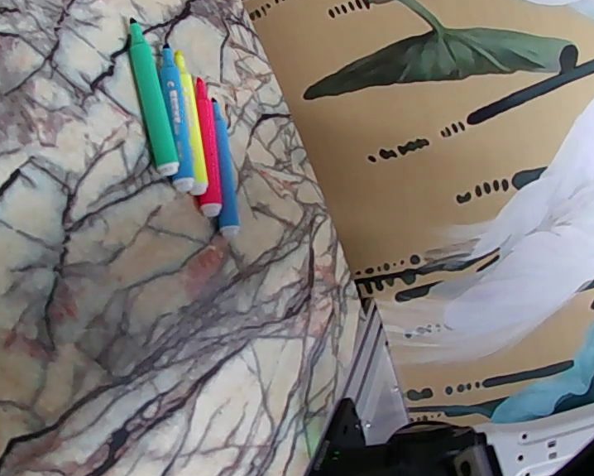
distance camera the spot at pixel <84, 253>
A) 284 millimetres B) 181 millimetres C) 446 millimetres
A)
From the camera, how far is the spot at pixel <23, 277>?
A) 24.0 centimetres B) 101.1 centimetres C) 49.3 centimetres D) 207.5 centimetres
A)
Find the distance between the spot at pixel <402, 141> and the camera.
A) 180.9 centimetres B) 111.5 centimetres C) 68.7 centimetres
C)
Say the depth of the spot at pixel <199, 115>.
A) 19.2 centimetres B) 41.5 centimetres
B)
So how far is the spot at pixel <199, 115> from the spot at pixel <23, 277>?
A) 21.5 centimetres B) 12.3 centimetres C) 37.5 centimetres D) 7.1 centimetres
A)
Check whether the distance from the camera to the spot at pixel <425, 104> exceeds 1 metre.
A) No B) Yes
A)
